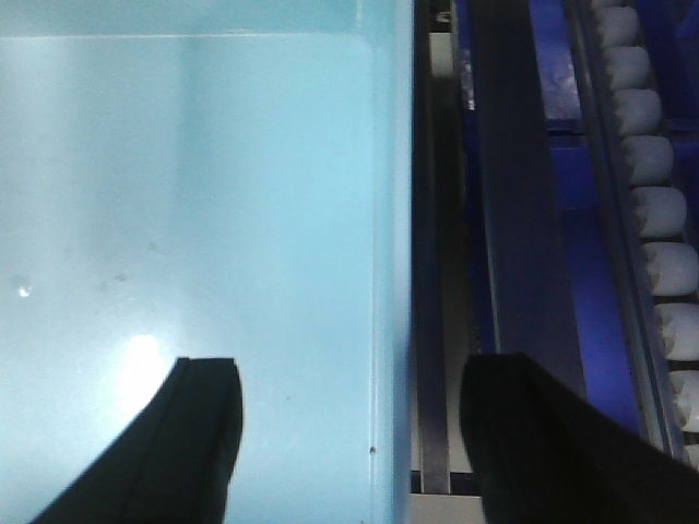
Q: Which sits in front relative to the camera, the spot at [193, 175] or the spot at [655, 345]?
Options: the spot at [655, 345] | the spot at [193, 175]
A: the spot at [193, 175]
Q: If I'm looking through this camera, how far away is the spot at [620, 21]?
Options: 13.8 inches | 8.4 inches
A: 13.8 inches
Q: Which is nearest the camera out of the spot at [332, 235] and the spot at [570, 450]?
Options: the spot at [570, 450] | the spot at [332, 235]
A: the spot at [570, 450]
Q: What distance is the spot at [338, 137] from the camera at?
Options: 9.1 inches | 94.8 inches | 19.9 inches | 43.4 inches
A: 9.1 inches
Q: how far between the spot at [570, 450] and the spot at [332, 235]
Options: 6.2 inches | 9.4 inches
A: 6.2 inches
Q: If I drew a straight line from the spot at [620, 21] to the spot at [193, 175], how long would it be?
Options: 6.8 inches | 11.5 inches
A: 11.5 inches
Q: So how far away from us is the spot at [366, 462] in this picture?
Options: 8.3 inches | 15.3 inches
A: 8.3 inches
